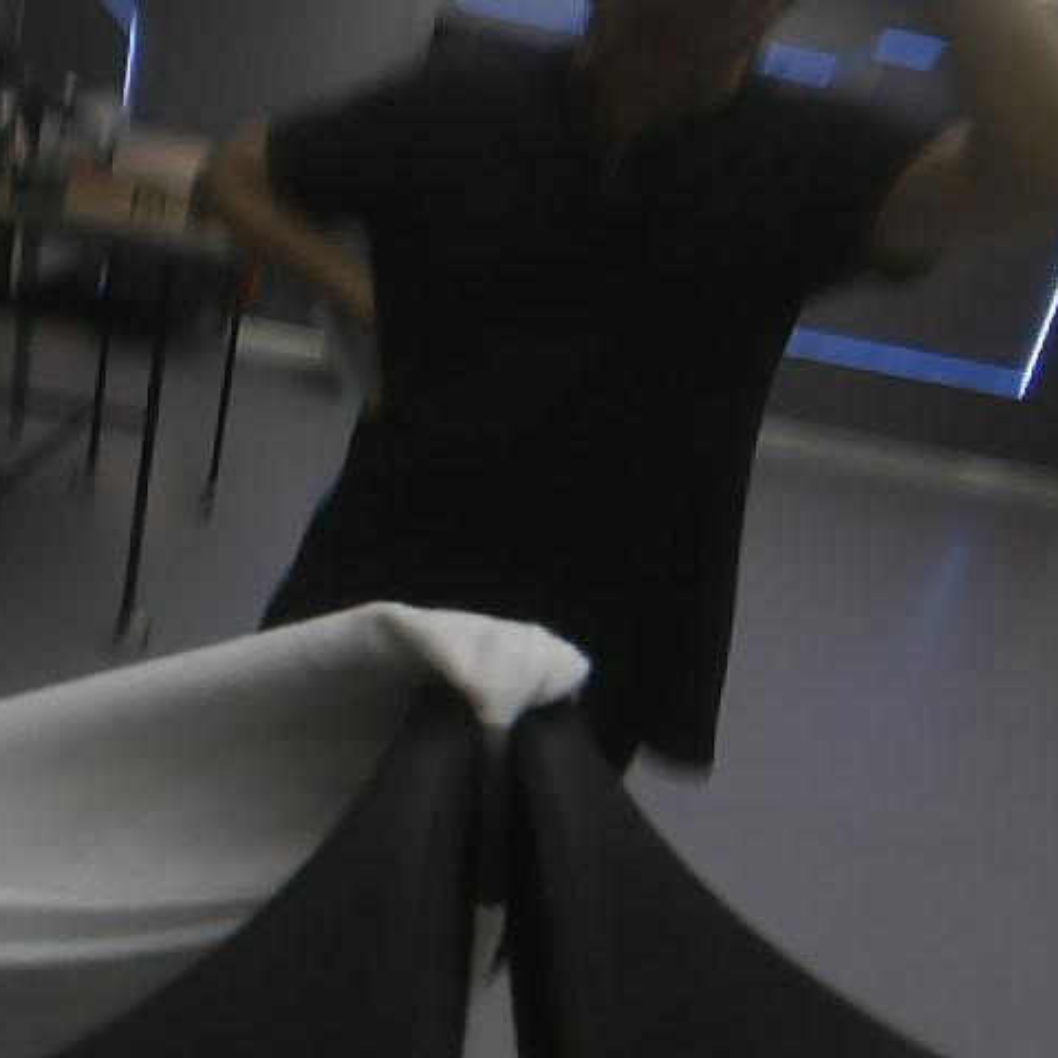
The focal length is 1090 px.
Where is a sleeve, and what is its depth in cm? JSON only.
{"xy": [858, 155], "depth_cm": 68.0}
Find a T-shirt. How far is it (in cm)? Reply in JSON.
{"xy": [587, 303], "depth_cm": 71.5}
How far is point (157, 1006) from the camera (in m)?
0.064
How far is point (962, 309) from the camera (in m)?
4.699
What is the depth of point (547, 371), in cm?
72.6
